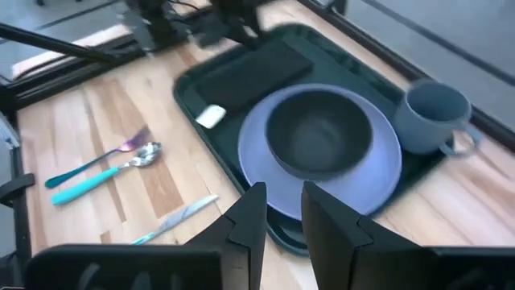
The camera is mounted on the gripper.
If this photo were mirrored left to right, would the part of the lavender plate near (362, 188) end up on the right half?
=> no
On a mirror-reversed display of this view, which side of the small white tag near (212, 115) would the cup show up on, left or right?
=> left
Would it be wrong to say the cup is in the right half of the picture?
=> no
